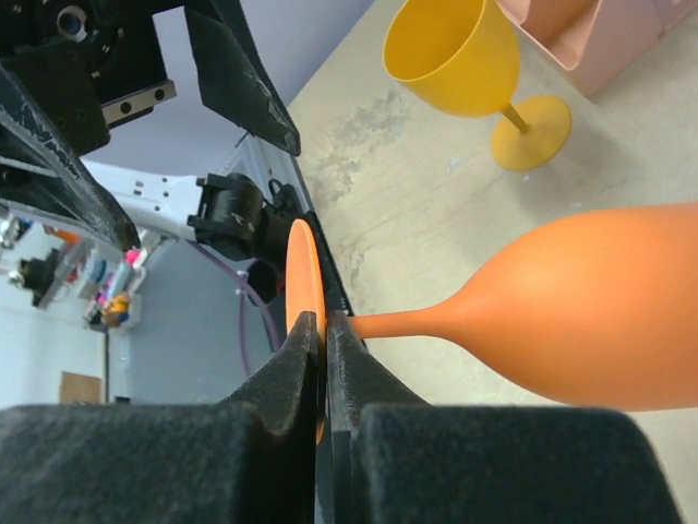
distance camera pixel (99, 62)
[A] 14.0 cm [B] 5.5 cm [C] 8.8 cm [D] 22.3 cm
D
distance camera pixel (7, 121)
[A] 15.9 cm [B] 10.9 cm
A
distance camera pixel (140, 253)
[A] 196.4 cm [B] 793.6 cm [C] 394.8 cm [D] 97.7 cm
D
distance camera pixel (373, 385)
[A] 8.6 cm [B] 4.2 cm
A
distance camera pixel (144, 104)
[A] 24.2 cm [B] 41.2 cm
A
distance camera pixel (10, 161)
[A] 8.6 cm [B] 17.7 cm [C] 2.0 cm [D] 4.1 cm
B
